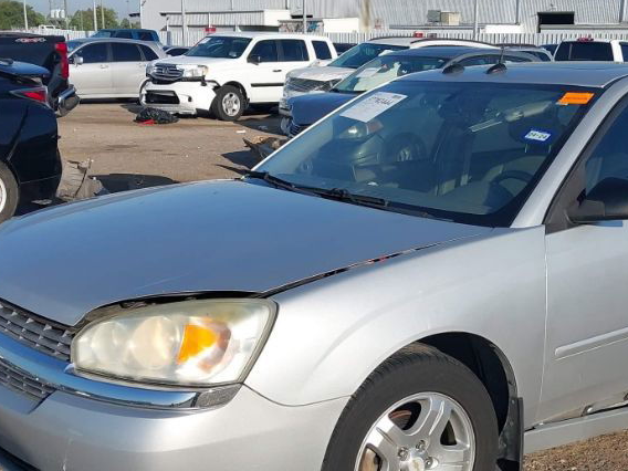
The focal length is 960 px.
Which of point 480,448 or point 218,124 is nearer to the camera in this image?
point 480,448

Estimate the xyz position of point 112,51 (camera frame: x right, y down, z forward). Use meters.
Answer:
(-4.83, -4.41, 24.22)

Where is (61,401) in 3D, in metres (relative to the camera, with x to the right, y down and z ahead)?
(-0.73, 0.49, 2.85)

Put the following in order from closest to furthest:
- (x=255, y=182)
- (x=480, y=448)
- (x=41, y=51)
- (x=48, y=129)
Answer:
(x=480, y=448) < (x=255, y=182) < (x=48, y=129) < (x=41, y=51)

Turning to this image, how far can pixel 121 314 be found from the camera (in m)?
2.89

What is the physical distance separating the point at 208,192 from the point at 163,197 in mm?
189

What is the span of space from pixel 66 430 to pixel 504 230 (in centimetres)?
162

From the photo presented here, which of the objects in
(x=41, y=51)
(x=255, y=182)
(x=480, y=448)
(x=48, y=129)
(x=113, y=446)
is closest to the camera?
(x=113, y=446)

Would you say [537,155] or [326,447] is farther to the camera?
[537,155]

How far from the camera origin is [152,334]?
285cm

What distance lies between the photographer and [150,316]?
9.38 feet

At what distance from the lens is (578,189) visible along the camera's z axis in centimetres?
362

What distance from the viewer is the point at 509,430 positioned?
3.47 m

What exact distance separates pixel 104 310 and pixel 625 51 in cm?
1870

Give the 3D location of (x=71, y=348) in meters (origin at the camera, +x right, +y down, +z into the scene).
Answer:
(-0.72, 0.34, 2.93)

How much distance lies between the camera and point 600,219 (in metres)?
3.49

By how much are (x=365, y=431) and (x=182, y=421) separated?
0.59m

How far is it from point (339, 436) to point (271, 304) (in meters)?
0.45

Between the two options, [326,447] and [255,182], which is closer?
[326,447]

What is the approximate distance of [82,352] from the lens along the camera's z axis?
2.89 m

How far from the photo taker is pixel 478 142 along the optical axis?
402cm

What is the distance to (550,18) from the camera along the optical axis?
4695 cm

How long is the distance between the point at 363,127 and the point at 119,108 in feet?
63.9
